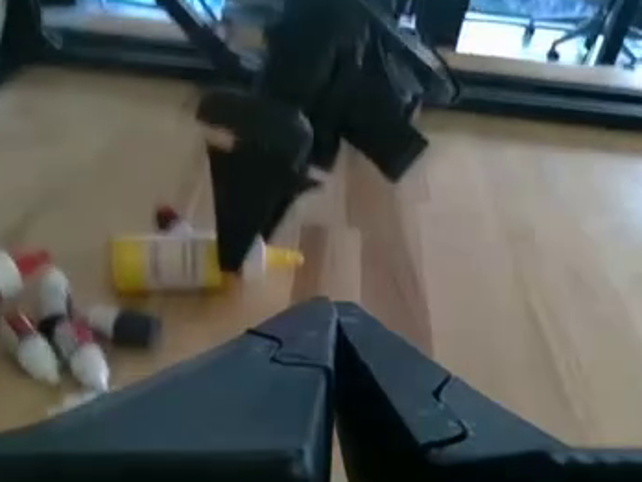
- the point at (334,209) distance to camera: 47.0 cm
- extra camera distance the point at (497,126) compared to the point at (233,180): 27.9 cm
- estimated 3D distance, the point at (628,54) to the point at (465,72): 296.4 cm
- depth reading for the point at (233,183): 33.7 cm
